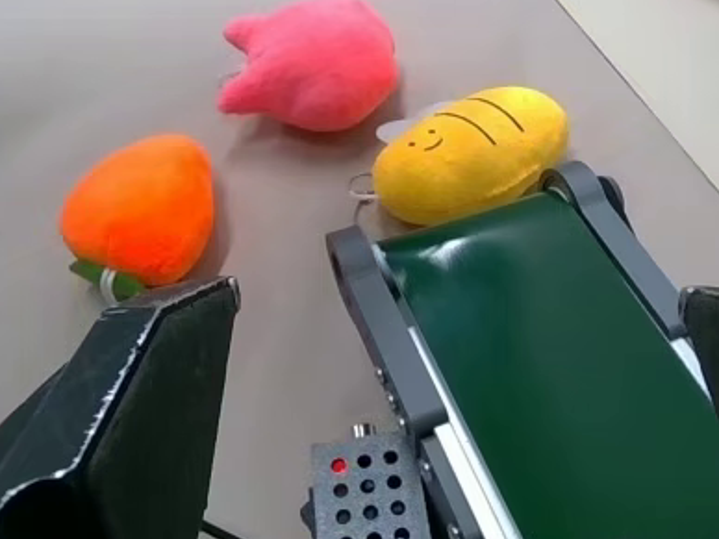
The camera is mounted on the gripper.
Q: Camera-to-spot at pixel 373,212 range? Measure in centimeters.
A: 36.7 centimetres
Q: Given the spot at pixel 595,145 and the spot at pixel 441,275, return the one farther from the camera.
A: the spot at pixel 595,145
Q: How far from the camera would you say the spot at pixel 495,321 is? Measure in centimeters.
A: 25.9 centimetres
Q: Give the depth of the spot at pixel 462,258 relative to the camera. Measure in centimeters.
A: 27.8 centimetres
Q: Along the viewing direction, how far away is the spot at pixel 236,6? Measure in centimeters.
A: 48.7 centimetres
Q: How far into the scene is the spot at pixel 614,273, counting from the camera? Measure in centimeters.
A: 26.8 centimetres
